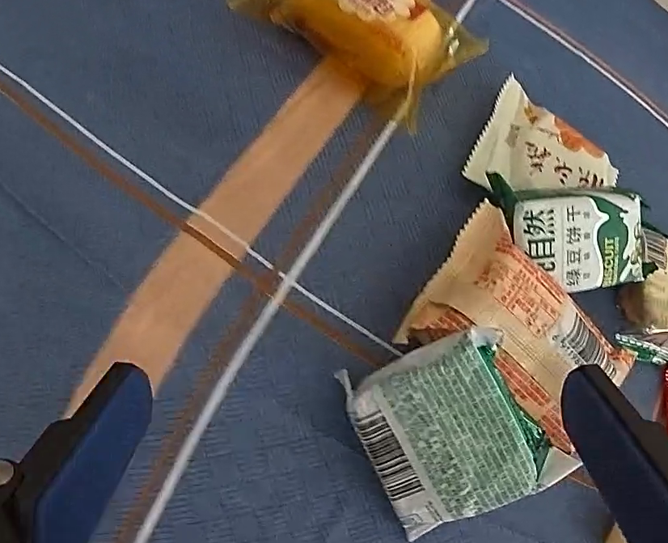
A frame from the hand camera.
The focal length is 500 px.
From the camera's viewpoint, is point (x=146, y=277) closer in than point (x=107, y=14)? (yes/no)
yes
What's the distance to point (x=496, y=197) from the camera position (cm)?
19.6 centimeters
I'm checking: point (x=200, y=263) further than 30 centimeters from the camera? (yes/no)
no
How far do you reckon point (x=496, y=197) is from point (x=107, y=14) (cm)?
20.8 centimeters
What's the distance to point (x=81, y=387) from the camera position (cm)?
16.4 centimeters
